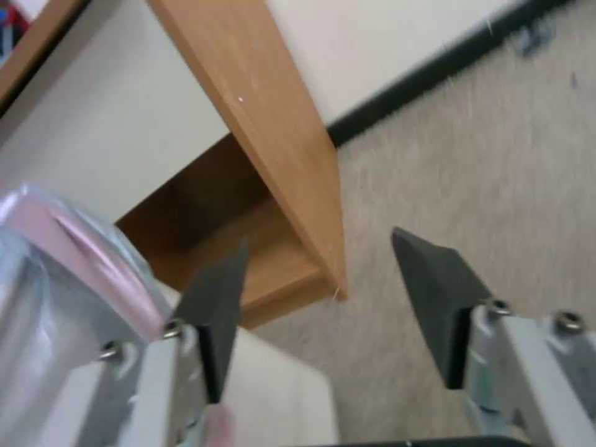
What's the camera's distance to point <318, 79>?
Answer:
Around 27.4in.
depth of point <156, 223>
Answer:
Around 28.1in.
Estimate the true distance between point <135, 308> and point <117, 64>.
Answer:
Around 10.0in.
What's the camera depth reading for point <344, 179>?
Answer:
Around 27.0in.
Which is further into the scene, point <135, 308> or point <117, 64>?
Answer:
Point <117, 64>.
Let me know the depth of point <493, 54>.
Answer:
Around 25.0in.
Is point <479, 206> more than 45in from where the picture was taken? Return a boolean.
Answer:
False
